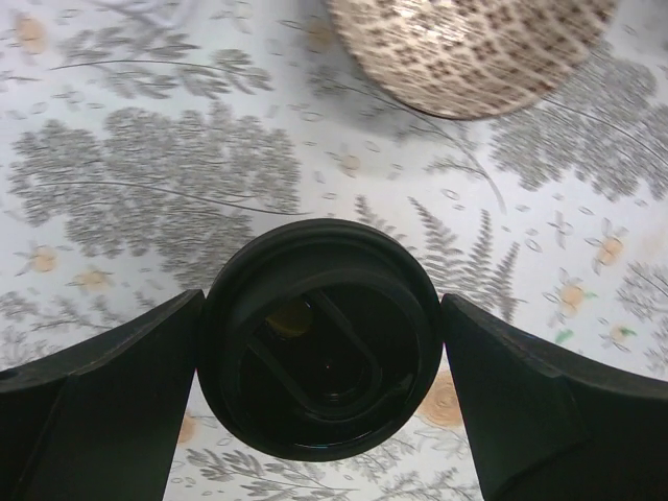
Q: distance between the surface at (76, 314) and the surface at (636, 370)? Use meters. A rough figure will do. approximately 0.35 m
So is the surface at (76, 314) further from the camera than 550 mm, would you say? no
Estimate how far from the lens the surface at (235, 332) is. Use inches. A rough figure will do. approximately 5 in
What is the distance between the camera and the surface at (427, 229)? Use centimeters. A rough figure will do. approximately 23 cm
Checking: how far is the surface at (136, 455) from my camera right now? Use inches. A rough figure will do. approximately 4 in
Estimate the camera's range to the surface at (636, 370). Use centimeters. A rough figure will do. approximately 26 cm
